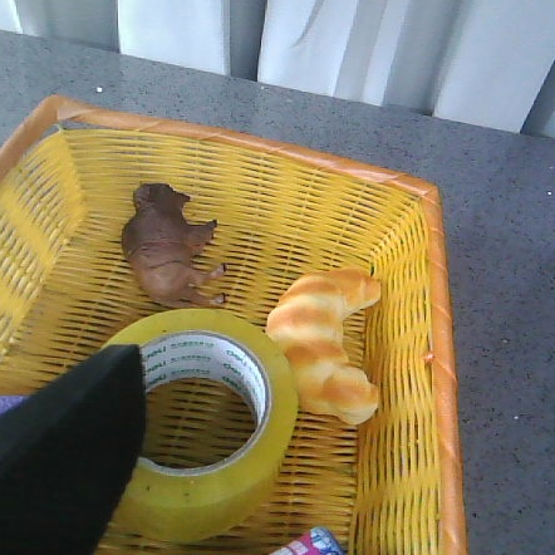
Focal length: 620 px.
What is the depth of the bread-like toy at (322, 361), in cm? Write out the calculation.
Actual span: about 9.3 cm
Edge pixels: (322, 413), (323, 272)
Apparent span = sqrt((323 - 322)^2 + (413 - 272)^2) = 141 px
Distance = focal length * actual span / apparent span = 620 * 9.3 / 141 = 40.9 cm
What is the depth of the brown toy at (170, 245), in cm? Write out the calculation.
Actual span: about 5.3 cm
Edge pixels: (122, 245), (205, 245)
Apparent span = 205 - 122 = 83 px
Distance = focal length * actual span / apparent span = 620 * 5.3 / 83 = 39.6 cm
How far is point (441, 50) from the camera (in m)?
0.608
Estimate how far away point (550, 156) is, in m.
0.649
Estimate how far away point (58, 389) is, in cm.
9.2
